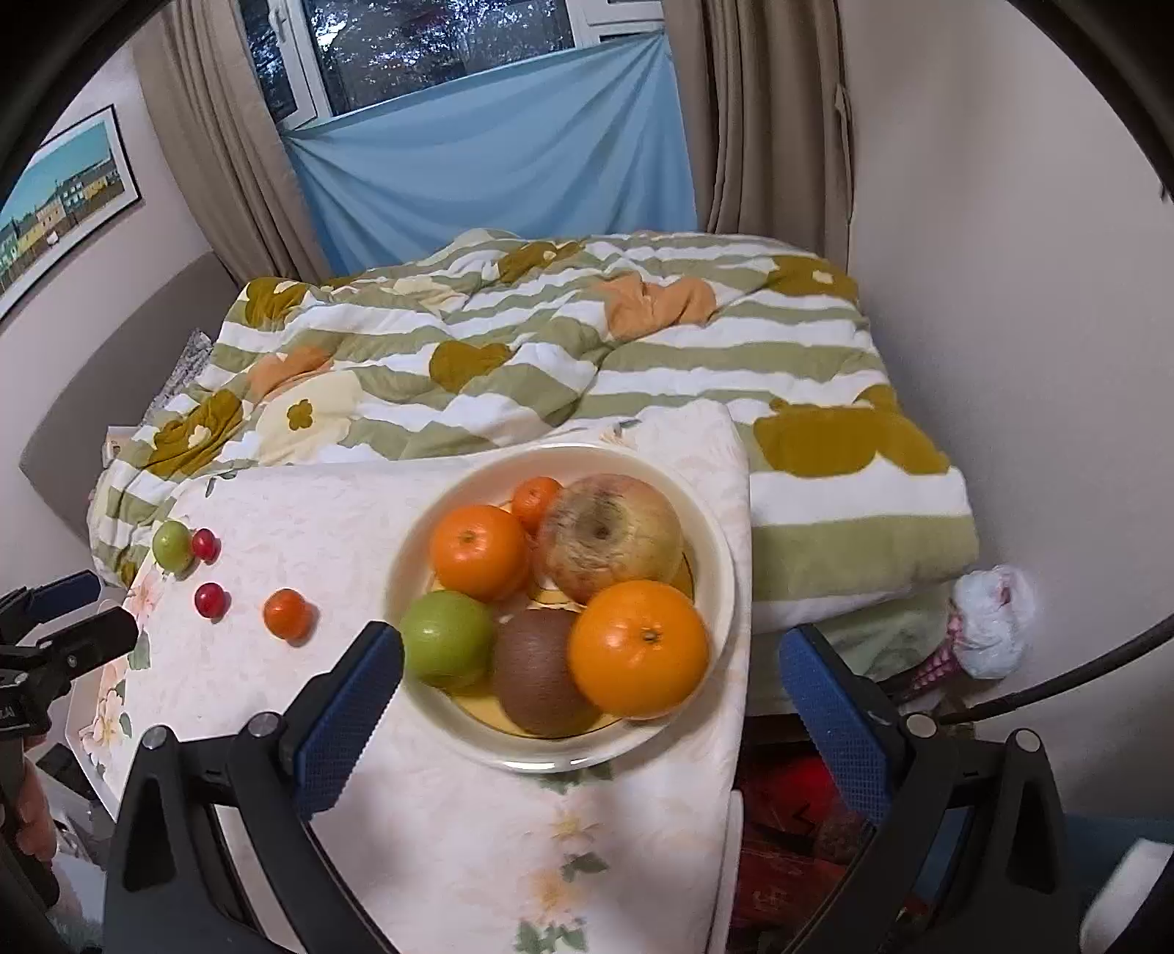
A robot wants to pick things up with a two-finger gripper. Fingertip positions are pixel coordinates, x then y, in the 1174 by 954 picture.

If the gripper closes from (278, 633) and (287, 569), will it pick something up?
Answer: No

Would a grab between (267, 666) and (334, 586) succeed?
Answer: Yes

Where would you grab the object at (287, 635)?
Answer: [[277, 653], [314, 589]]

